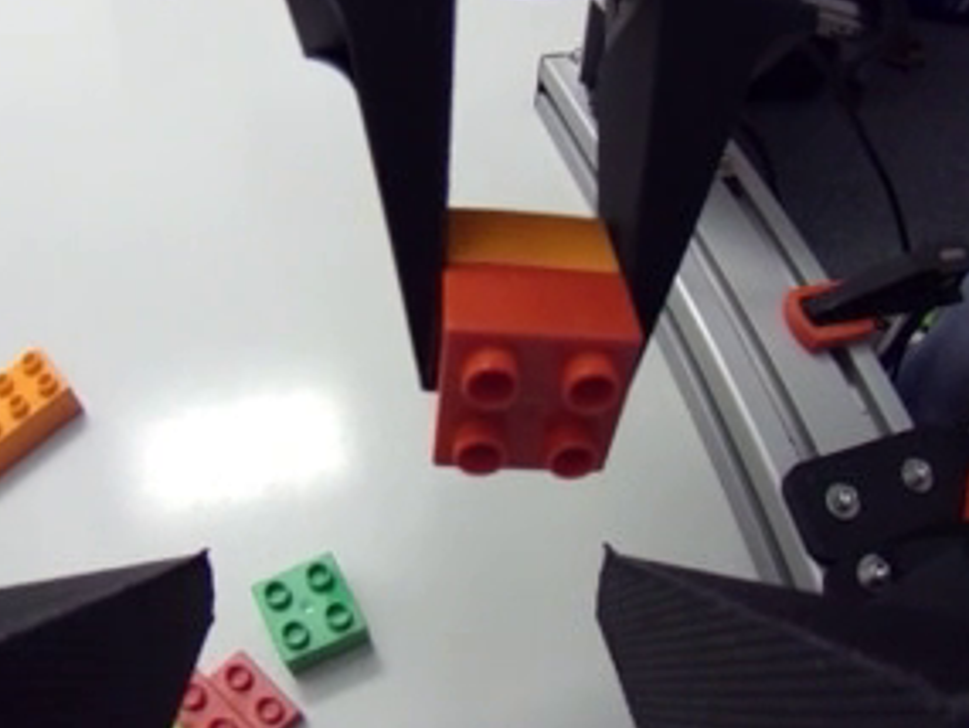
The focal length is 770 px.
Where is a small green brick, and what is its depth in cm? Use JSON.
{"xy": [311, 614], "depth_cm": 25.3}
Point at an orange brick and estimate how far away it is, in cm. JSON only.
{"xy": [22, 406], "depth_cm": 30.0}
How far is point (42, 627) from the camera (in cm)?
6.8
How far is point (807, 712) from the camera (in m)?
0.057
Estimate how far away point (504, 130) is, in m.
0.427
